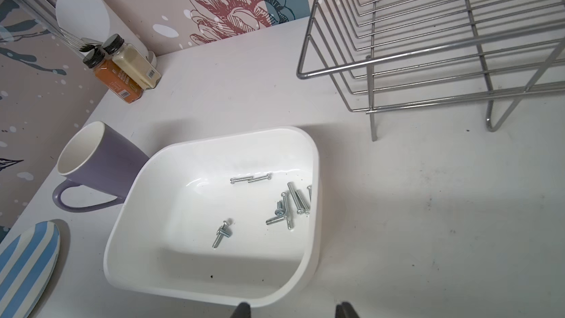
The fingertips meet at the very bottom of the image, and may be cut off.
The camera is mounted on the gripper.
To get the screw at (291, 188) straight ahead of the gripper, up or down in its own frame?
down
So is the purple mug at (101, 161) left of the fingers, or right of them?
left
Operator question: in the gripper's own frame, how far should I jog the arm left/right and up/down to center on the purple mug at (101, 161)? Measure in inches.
left: 9.8, down: 0.8
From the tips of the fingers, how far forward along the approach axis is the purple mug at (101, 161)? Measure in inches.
8.3
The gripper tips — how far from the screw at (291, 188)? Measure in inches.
7.4
